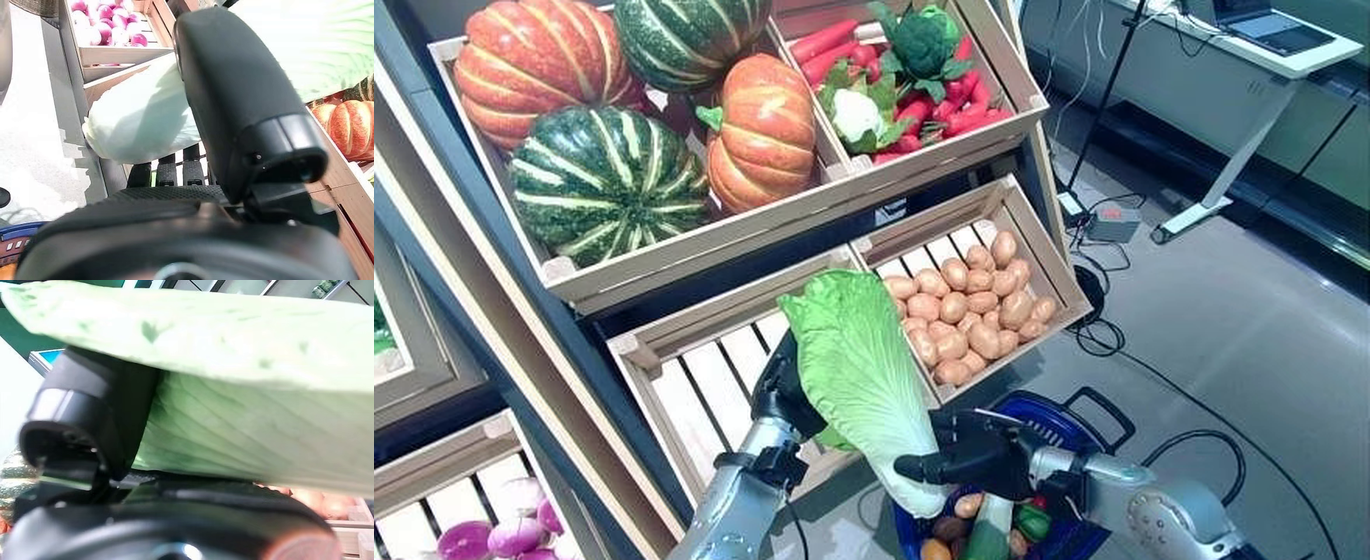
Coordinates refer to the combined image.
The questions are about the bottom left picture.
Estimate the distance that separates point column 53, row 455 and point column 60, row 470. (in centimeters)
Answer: 0.6 centimeters.
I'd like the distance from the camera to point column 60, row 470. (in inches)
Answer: 2.2 inches.
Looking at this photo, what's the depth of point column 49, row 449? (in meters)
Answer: 0.058 meters.
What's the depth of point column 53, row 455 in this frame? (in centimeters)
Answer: 5.8 centimeters.
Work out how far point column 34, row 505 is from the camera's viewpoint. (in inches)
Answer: 2.0 inches.
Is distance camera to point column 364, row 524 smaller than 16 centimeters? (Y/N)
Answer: N.
